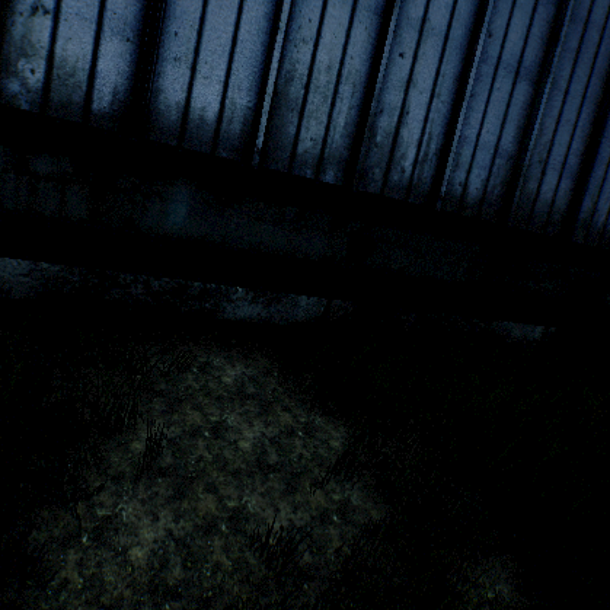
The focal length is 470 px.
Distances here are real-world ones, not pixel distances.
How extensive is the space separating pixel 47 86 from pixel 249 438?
423cm

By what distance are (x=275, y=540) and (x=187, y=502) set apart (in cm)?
77

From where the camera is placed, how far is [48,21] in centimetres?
453

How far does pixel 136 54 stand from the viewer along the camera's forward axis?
4910 millimetres

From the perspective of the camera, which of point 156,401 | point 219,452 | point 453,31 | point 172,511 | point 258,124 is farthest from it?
point 453,31

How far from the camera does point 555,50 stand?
6827mm

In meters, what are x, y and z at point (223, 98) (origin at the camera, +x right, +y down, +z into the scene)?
(-0.98, -2.50, 5.38)

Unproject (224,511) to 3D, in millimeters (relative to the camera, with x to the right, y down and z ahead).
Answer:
(-656, 1662, 3965)

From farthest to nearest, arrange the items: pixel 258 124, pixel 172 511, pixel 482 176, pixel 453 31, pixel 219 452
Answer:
pixel 482 176 → pixel 453 31 → pixel 258 124 → pixel 219 452 → pixel 172 511

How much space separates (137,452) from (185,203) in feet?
9.73

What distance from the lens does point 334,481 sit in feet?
15.2

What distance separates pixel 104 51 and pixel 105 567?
4811mm

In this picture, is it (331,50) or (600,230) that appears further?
(600,230)

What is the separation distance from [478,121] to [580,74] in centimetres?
213

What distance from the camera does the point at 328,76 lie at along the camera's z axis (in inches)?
227

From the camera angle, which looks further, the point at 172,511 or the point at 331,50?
the point at 331,50

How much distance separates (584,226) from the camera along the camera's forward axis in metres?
8.26

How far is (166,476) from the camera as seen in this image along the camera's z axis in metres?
4.08

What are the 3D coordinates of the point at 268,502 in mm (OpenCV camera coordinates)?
(-316, 1675, 4172)

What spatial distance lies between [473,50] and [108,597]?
7.36 meters

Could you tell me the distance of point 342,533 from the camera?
13.6 ft

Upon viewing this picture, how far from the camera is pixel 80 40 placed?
4.68 metres

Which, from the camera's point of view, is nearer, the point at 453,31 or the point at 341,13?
the point at 341,13
